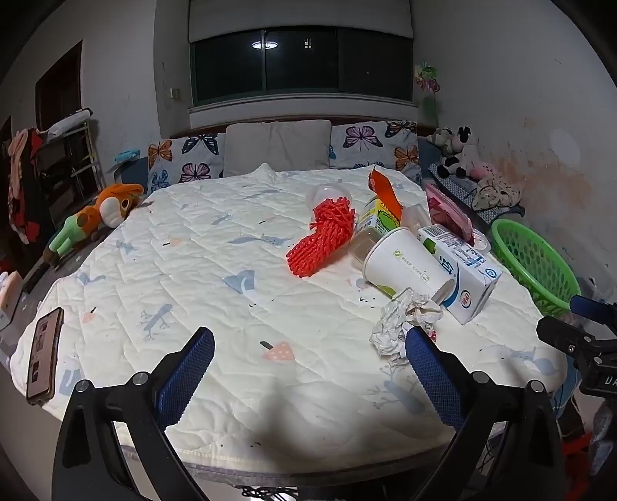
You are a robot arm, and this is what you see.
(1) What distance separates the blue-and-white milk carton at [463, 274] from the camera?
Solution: 20.4 cm or so.
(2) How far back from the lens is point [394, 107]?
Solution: It's roughly 170.7 cm from the lens.
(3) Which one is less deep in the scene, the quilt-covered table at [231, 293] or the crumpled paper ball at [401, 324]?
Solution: Going with the crumpled paper ball.
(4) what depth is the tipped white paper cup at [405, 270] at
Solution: I'd estimate 22.2 cm.
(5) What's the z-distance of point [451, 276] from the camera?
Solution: 20.6 cm or so.
